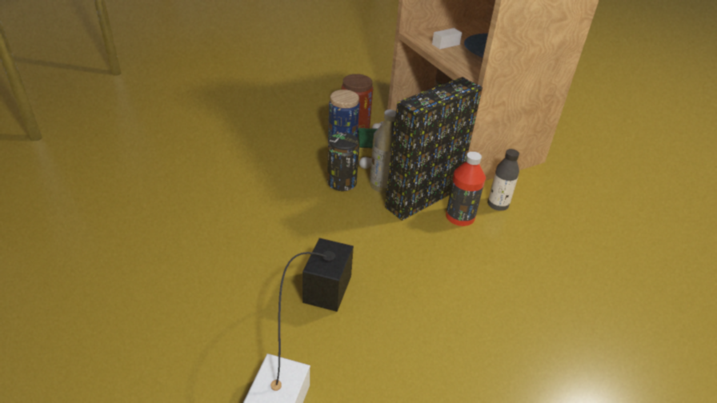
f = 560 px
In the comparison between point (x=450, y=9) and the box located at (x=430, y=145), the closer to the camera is the box located at (x=430, y=145).
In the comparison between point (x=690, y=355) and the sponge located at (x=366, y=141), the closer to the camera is point (x=690, y=355).
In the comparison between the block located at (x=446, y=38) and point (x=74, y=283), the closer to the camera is point (x=74, y=283).
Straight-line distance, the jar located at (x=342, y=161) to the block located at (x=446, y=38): 0.41 m.
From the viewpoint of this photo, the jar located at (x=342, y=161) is 1.28 m away.
